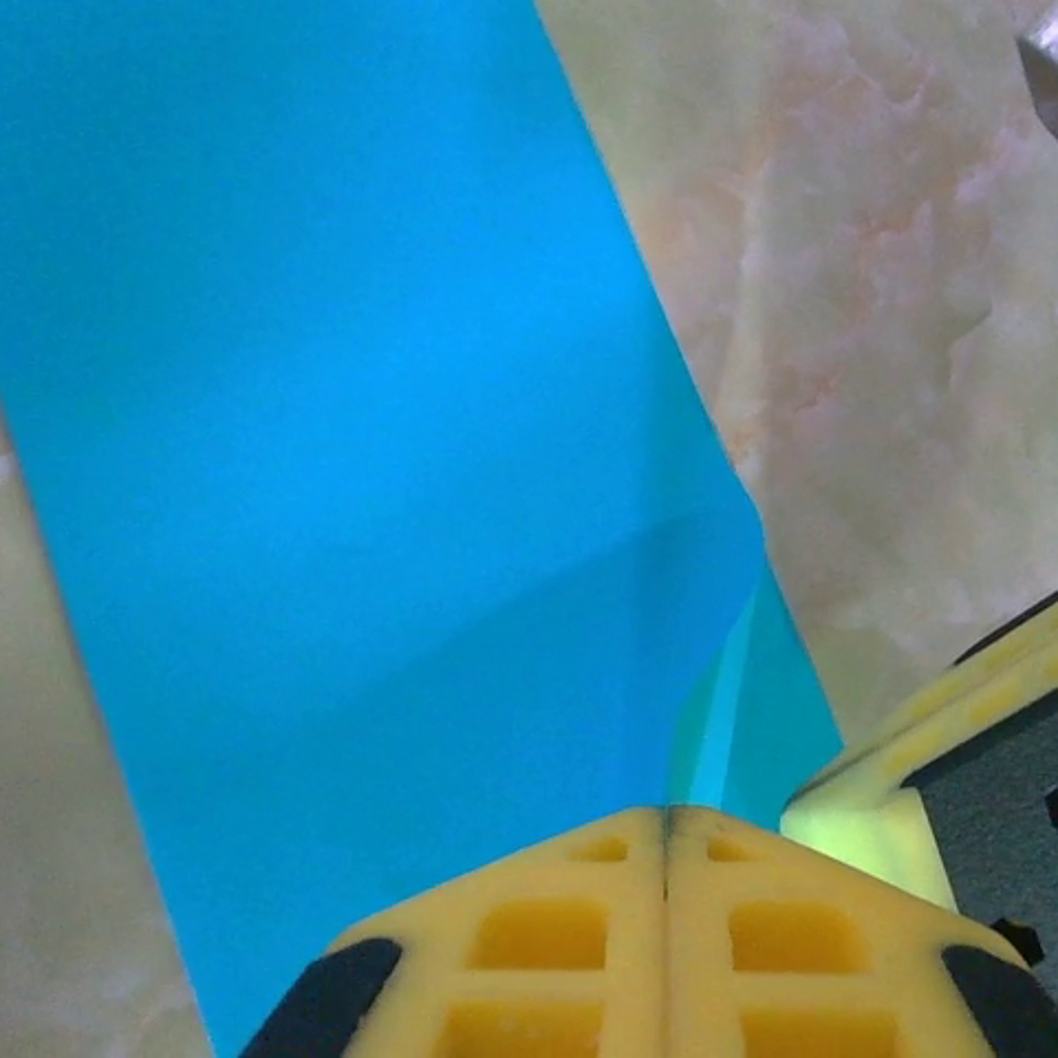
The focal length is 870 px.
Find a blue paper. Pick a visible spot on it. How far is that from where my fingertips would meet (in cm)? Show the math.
Where the fingertips would meet: pixel (666, 799), depth ≈ 9.5 cm
Blue paper: pixel (400, 523), depth ≈ 12.6 cm
Ahead = object depth - fingertip depth = 12.6 - 9.5 = 3.1 cm
Right of the fingertips ≈ -3.9 cm
Down from the fingertips ≈ -3.0 cm
Straight-line distance = √(ahead² + right² + down²) = √(3.1² + (-3.9)² + (-3.0)²) = 5.8 cm
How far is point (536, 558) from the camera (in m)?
0.134
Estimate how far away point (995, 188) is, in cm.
20.5
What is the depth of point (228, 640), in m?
0.113
